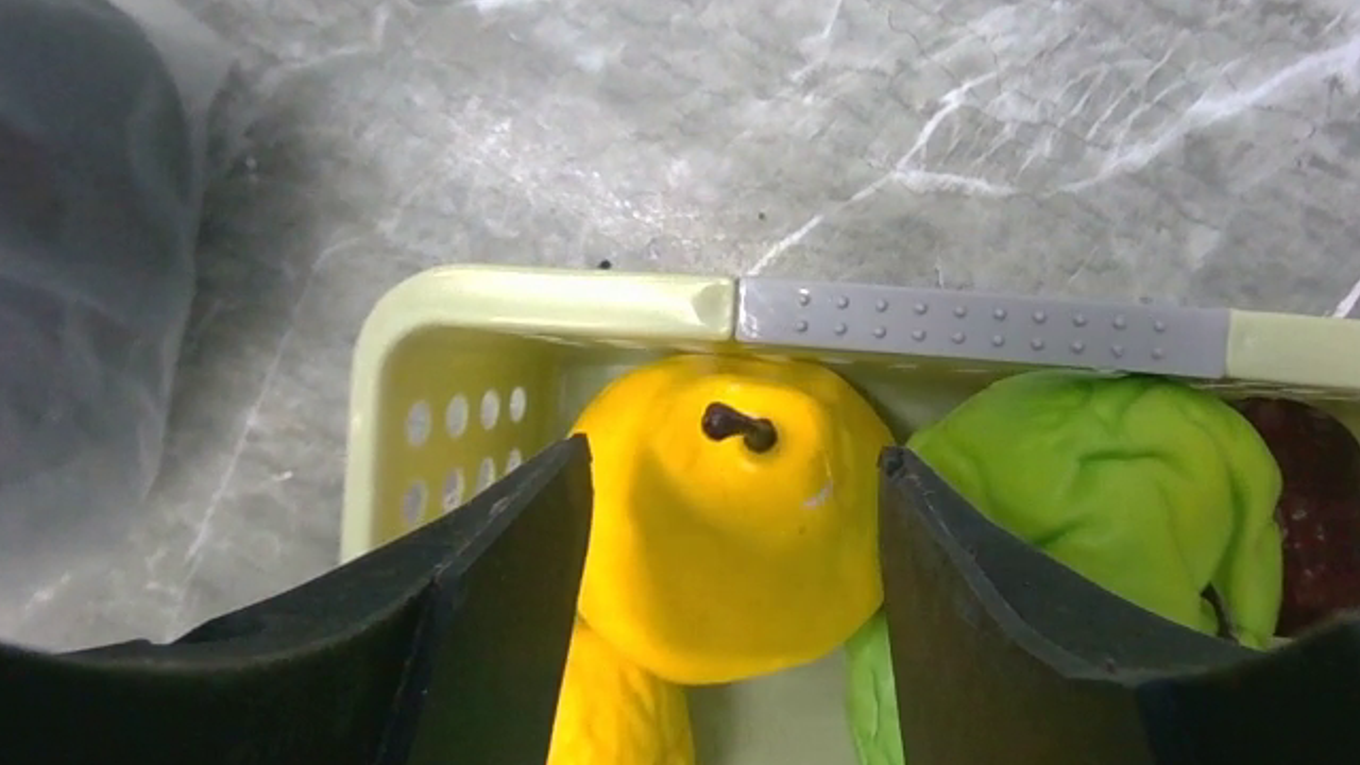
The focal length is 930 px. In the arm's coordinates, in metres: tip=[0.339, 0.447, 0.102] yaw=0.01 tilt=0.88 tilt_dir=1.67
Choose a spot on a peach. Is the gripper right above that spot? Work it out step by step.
Peach: at (729, 534)
Going straight down, the gripper lands at: (731, 462)
Offset right in the picture ≈ 0.000 m
Offset up in the picture ≈ -0.013 m
Picture right, in the arm's axes = (cos(yaw), sin(yaw)) = (cos(0.01), sin(0.01)) = (1.000, 0.010)
Picture up, in the arm's axes = (-sin(yaw), cos(yaw)) = (-0.010, 1.000)
Move = offset right · picture right + offset up · picture up = 0.000 · (1.000, 0.010) + (-0.013) · (-0.010, 1.000) = (0.000, -0.013) m
New position = tip + move = (0.339, 0.447) + (0.000, -0.013) = (0.339, 0.434) m
Length of the move = √(0.000² + (-0.013)²) = 0.013 m
Lined up (within 0.02 m)? 0.013 < 0.02, so yes
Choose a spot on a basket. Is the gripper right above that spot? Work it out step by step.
Basket: at (549, 300)
Going straight down, the gripper lands at: (731, 462)
Offset right in the picture ≈ -0.030 m
Offset up in the picture ≈ 0.026 m
Picture right, in the arm's axes = (cos(yaw), sin(yaw)) = (cos(0.01), sin(0.01)) = (1.000, 0.010)
Picture up, in the arm's axes = (-sin(yaw), cos(yaw)) = (-0.010, 1.000)
Move = offset right · picture right + offset up · picture up = -0.030 · (1.000, 0.010) + 0.026 · (-0.010, 1.000) = (-0.030, 0.026) m
New position = tip + move = (0.339, 0.447) + (-0.030, 0.026) = (0.309, 0.473) m
Length of the move = √((-0.030)² + 0.026²) = 0.040 m
Lined up (within 0.02 m)? 0.040 ≥ 0.02, so no
